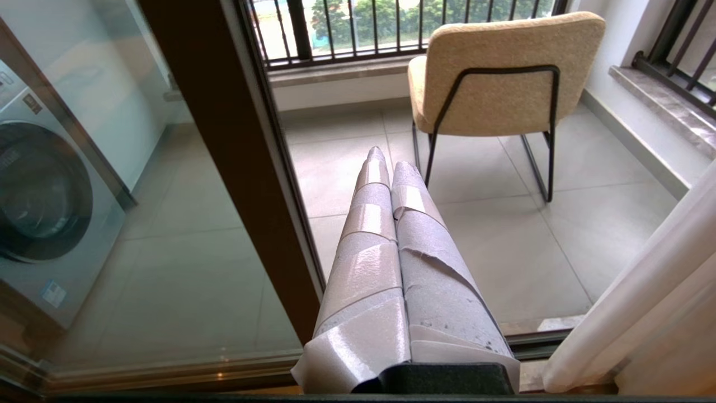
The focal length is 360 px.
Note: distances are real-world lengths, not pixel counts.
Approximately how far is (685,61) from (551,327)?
53.01 inches

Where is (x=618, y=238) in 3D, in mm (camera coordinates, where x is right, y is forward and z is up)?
(1040, 1395, -119)

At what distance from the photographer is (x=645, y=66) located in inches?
65.85

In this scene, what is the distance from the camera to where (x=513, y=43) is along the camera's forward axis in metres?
1.060

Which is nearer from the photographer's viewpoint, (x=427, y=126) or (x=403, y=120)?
(x=427, y=126)

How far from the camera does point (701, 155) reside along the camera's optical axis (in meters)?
1.367

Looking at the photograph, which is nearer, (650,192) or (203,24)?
(203,24)

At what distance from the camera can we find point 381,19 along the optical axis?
75.26 inches

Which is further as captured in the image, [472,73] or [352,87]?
[352,87]

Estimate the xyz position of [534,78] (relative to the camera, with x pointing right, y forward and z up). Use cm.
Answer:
(58.1, 115.0, 41.6)

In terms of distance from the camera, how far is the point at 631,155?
5.623ft

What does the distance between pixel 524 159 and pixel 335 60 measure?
1149 millimetres

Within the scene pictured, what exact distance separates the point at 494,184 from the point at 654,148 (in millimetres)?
728

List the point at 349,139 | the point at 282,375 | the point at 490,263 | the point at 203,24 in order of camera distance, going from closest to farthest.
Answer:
the point at 203,24, the point at 282,375, the point at 490,263, the point at 349,139

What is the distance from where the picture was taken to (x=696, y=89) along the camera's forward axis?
58.04 inches

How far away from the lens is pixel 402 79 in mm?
2074

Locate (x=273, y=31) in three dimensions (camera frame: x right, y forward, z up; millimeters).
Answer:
(-423, 1909, 932)

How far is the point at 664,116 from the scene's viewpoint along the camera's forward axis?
1495 millimetres

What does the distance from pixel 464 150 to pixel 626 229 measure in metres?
0.763

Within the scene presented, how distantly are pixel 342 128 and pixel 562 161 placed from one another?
3.720 ft

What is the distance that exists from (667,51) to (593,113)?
41.1 centimetres

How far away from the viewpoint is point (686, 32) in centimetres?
152.7

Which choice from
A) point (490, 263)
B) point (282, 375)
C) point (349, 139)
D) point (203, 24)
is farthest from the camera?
point (349, 139)
